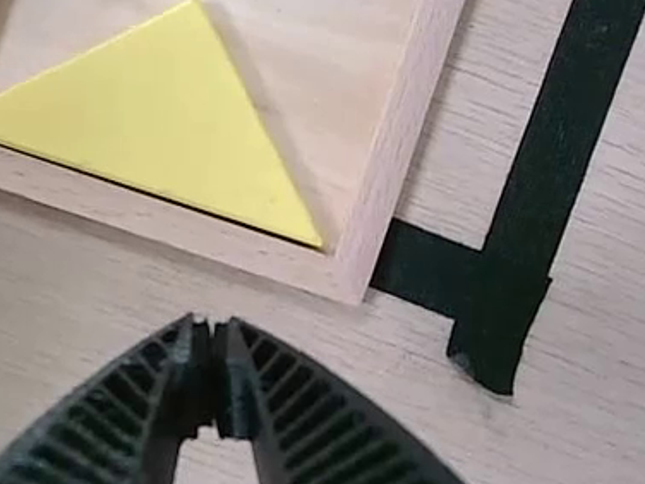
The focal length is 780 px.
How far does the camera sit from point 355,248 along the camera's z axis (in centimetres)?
19.4

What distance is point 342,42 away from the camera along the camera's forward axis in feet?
0.653

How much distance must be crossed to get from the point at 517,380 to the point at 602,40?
9.0cm

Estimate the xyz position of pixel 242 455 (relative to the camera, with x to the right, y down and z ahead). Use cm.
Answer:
(-2.1, 5.5, 20.0)

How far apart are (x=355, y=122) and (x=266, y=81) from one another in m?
0.025

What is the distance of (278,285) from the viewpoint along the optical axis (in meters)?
0.200

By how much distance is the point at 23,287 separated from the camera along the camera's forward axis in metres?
0.194

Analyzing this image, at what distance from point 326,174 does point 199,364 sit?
0.086 m

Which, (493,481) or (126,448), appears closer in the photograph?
(126,448)

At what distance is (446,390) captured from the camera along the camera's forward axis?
0.672ft

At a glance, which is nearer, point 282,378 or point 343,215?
point 282,378

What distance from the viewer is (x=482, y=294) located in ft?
0.672

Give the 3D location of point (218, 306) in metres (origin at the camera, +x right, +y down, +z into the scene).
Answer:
(-0.027, 0.017, 0.199)

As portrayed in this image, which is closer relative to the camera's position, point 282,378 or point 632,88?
point 282,378

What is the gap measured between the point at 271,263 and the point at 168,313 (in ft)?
0.100

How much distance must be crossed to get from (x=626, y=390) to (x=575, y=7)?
99mm

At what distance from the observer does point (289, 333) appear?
20.1 cm

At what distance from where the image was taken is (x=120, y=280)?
19.7cm

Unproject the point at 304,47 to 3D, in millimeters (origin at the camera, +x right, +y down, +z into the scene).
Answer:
(-5, -50, 198)

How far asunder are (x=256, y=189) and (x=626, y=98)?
0.099 m

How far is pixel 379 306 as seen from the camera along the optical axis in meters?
0.203
